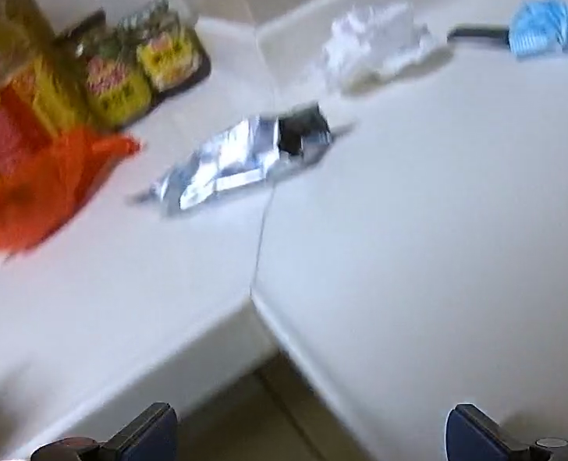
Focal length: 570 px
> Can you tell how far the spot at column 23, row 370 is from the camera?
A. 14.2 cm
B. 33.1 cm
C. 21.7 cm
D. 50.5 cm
B
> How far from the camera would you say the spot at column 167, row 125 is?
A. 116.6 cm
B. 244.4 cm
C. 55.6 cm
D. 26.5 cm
C
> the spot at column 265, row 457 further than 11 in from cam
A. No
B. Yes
B
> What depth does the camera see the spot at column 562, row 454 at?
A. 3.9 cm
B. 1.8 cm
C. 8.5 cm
C
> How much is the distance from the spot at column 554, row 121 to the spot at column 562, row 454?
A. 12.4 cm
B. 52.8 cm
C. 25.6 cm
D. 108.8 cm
C
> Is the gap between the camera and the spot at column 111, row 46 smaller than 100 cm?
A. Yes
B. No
A
